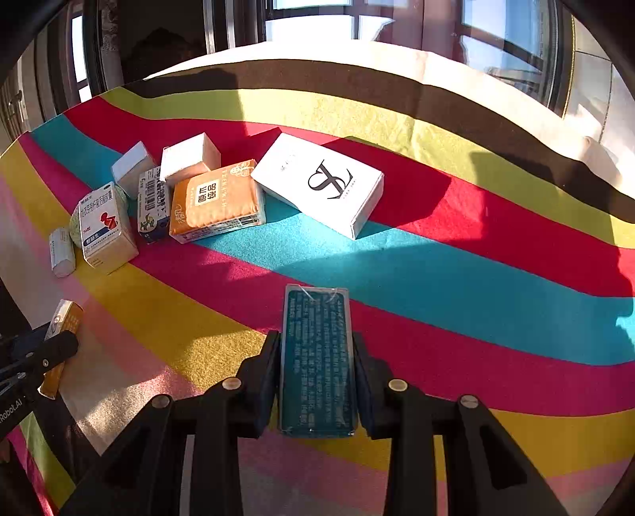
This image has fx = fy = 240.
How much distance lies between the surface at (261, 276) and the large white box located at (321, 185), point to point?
Approx. 2.8 inches.
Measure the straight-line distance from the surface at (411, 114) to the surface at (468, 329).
Approx. 7.3 inches.
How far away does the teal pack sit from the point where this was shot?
Approx. 3.7 inches.
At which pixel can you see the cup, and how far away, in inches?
Not in this picture.
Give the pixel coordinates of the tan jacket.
Not in the image.
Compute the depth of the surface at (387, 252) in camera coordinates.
Approx. 6.3 inches.
